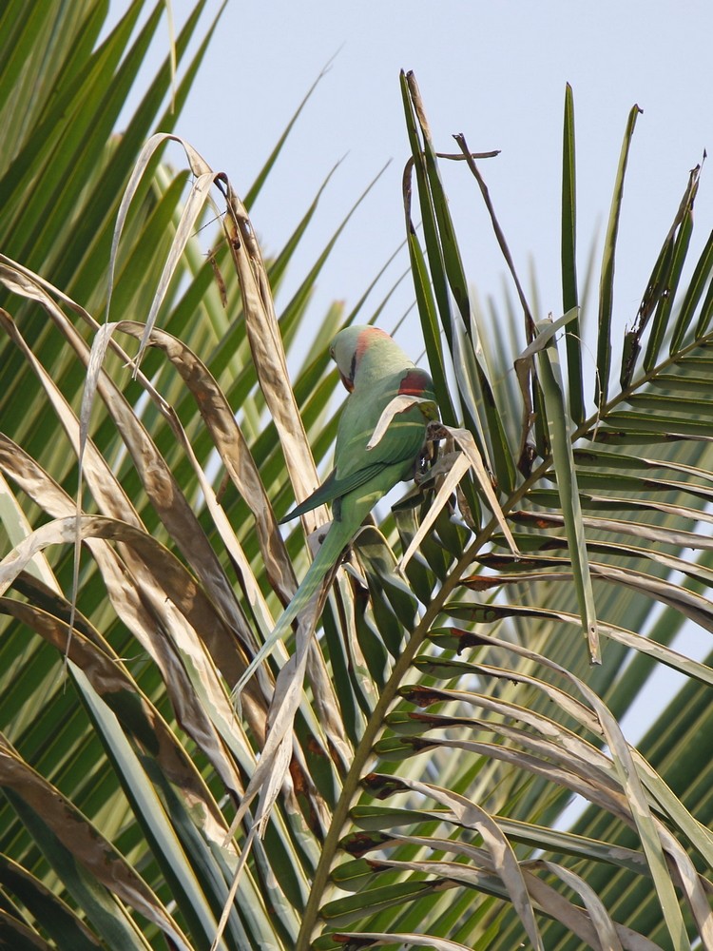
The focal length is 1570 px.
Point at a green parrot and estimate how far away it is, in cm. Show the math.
Pixel: (354, 457)
Opposite edges: (240, 691), (399, 349)
Apparent size = sqrt((399 - 240)^2 + (691 - 349)^2) = 377 px
Physical size: about 46.0 cm
Distance = focal length * physical size / apparent size = 1570 * 46.0 / 377 = 191.6 cm
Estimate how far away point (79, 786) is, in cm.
213.8
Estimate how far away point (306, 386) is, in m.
2.462
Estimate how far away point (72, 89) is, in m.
2.181
